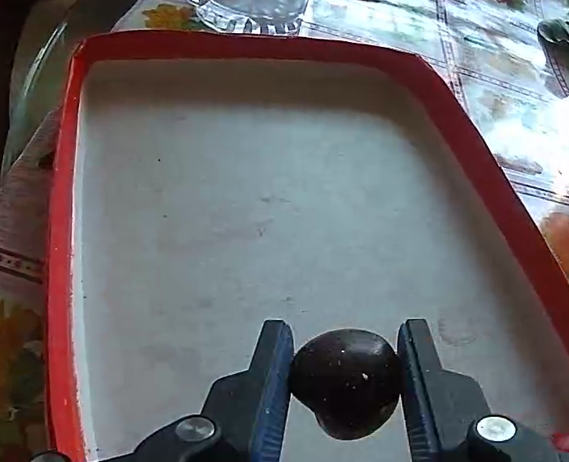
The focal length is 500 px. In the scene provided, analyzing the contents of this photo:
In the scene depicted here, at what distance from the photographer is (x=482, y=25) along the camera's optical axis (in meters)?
0.412

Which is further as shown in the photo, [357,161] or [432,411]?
[357,161]

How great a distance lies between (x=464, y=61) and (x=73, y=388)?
359 millimetres

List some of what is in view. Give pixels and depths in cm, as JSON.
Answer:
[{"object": "dark fruit", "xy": [346, 382], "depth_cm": 11.0}]

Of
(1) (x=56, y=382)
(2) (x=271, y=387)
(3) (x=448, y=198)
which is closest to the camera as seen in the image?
(2) (x=271, y=387)

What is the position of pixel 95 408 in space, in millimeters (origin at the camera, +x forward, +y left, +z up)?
(154, 66, -60)

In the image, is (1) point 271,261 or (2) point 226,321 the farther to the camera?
(1) point 271,261

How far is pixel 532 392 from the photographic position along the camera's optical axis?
19.1 cm

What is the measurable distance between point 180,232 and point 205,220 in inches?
0.50

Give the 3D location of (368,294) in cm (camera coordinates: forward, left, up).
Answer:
(20.8, -3.5, -2.7)

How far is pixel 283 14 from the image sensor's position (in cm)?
31.3

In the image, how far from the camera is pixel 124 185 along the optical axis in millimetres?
215

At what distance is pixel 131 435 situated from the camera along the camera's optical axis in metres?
0.152

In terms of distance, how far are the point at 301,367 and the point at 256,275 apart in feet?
0.289

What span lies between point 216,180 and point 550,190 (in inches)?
8.27

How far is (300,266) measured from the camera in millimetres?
209

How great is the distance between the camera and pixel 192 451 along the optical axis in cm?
7.7

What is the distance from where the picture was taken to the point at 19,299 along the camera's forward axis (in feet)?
0.568
